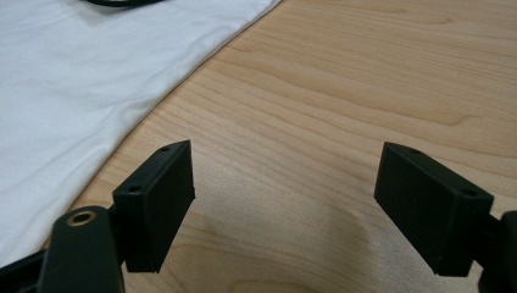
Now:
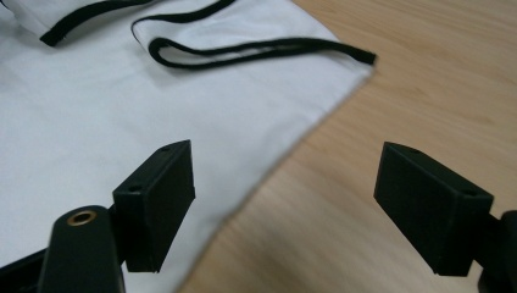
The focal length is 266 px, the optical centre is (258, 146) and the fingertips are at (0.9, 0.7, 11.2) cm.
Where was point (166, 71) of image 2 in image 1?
[98, 12]
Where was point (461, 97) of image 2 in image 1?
out of view
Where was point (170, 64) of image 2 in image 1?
[105, 3]
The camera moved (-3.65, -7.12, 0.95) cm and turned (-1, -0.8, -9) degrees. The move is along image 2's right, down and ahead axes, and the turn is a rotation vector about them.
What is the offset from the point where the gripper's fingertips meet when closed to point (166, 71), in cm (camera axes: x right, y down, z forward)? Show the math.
In image 1: (98, 12)
Lens distortion: small
Corrected for the turn = (98, 12) rotated by (1, 0.8, 9) degrees = (125, -16)
Disparity in y = -16 - 71 = -87 px
Pixels from centre = -16 - 146 = -162 px
Depth = (focal length × move down - pixels from centre × move ahead) / disparity = (266 × (-7.12) - (-162) × 0.95) / (-87) = (-1893.92 - (-153.9)) / (-87) = -1740.02 / (-87) = 20.0 cm
Right of the camera = (x - centre x) × depth / focal length = (166 - 258) × 20.0 / 266 = -6.9 cm
Down from the camera = (y - centre y) × depth / focal length = (71 - 146) × 20.0 / 266 = -5.6 cm
From the fingertips = (right, down, depth) - fingertips = (-6.9, -5.6, 20.0) - (0.9, 0.7, 11.2) = (-7.8, -6.3, 8.8) cm
Between the fingers? no
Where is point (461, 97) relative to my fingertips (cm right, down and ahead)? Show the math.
In image 1: out of view, so can't triangulate
Depth ≈ 20.3 cm
Right of the camera ≈ 15.7 cm
Down from the camera ≈ -3.8 cm
From the fingertips = (right, down, depth) - fingertips = (15.7, -3.8, 20.3) - (0.9, 0.7, 11.2) = (14.8, -4.5, 9.1) cm
Between the fingers? no
